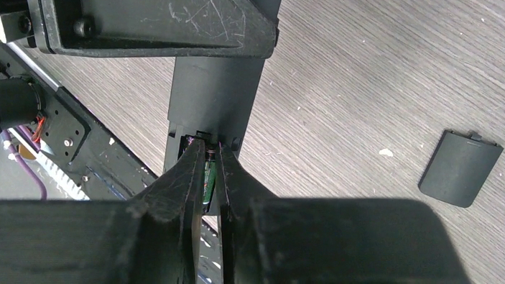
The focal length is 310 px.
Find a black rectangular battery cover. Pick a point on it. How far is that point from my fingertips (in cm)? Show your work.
Where the fingertips would meet: at (209, 147), depth ≈ 14.9 cm
Black rectangular battery cover: at (464, 158), depth ≈ 24.0 cm
Ahead = object depth - fingertip depth = 24.0 - 14.9 = 9.1 cm
Right of the fingertips ≈ 19.7 cm
Down from the fingertips ≈ 1.9 cm
Straight-line distance = sqrt(ahead^2 + right^2 + down^2) = sqrt(9.1^2 + 19.7^2 + 1.9^2) = 21.8 cm
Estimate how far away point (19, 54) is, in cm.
42.0
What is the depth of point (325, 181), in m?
0.293
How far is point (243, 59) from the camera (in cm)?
12.9
